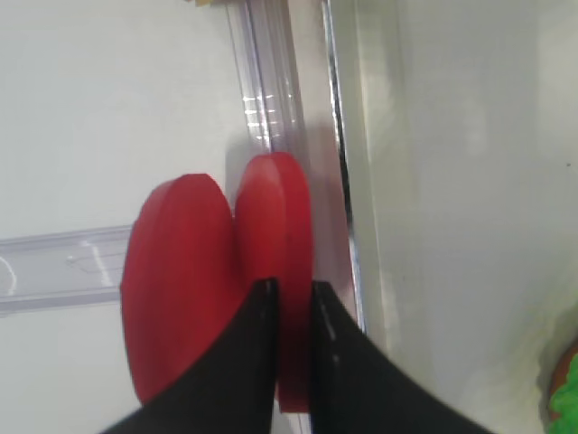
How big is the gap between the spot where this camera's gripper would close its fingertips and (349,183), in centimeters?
6.3

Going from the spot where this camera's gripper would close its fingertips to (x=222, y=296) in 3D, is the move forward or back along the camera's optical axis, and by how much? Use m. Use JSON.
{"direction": "forward", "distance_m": 0.026}

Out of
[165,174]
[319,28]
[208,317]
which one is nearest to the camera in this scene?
[208,317]

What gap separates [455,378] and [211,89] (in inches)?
6.22

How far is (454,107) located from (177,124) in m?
0.10

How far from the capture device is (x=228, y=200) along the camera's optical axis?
0.592ft

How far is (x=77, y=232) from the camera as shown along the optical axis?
194mm

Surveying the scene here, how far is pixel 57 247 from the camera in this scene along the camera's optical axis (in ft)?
0.65

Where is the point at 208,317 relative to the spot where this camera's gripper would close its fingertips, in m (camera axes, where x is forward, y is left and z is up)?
(0.013, 0.026, -0.009)

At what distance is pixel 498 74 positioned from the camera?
15.5 centimetres

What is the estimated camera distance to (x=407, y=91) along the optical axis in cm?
16.1

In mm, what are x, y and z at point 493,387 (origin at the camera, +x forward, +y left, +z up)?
(191, -87, -81)

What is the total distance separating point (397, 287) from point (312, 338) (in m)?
0.09

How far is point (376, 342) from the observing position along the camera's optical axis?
190 mm

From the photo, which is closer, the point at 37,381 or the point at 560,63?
the point at 560,63

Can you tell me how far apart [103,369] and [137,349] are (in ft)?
0.42

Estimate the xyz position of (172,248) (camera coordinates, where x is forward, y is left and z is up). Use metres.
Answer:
(0.118, 0.031, -0.014)

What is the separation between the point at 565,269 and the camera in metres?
0.17

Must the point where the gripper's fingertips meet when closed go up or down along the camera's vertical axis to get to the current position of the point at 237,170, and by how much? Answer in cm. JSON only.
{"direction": "up", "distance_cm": 3.9}

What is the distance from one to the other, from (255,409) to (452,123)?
0.13m

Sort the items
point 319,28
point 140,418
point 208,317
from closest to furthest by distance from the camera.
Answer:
point 140,418 → point 208,317 → point 319,28

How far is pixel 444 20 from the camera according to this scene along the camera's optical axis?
0.500 feet

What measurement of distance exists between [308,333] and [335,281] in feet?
0.27

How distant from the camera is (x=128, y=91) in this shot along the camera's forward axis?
0.17 m

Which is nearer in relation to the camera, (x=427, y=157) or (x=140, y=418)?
(x=140, y=418)

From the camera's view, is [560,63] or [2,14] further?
[2,14]

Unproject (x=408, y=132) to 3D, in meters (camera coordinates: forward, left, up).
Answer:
(0.165, -0.044, 0.024)
